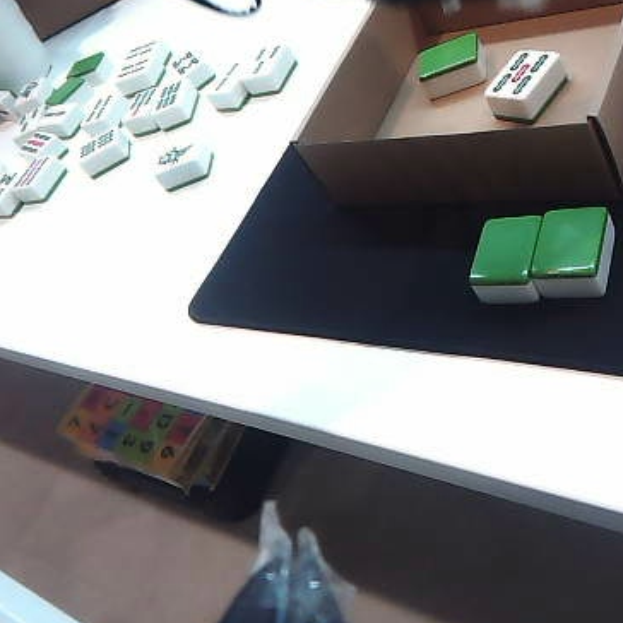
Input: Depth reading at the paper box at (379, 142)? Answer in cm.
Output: 46.1
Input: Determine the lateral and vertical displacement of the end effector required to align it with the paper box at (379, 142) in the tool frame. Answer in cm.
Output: 1.0 to the right, 10.4 down
